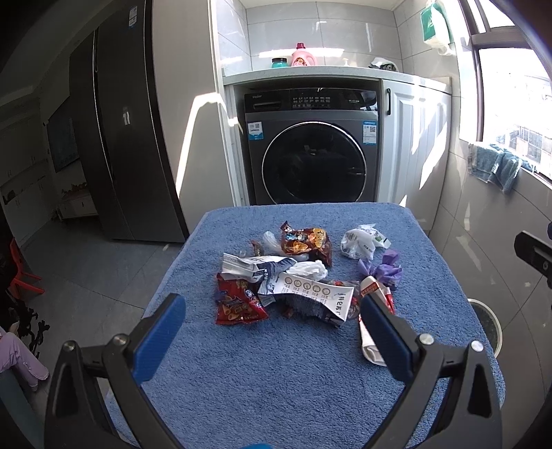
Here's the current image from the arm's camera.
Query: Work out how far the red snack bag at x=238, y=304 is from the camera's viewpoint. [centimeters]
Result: About 29.2 cm.
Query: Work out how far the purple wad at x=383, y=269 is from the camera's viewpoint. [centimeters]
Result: About 28.6 cm.
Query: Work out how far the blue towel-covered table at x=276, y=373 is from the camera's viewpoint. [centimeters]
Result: About 22.3 cm.
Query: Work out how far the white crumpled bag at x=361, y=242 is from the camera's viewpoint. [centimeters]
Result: About 37.6 cm.
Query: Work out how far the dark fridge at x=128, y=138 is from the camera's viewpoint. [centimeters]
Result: About 93.1 cm.
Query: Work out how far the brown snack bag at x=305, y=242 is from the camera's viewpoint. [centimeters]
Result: About 39.2 cm.
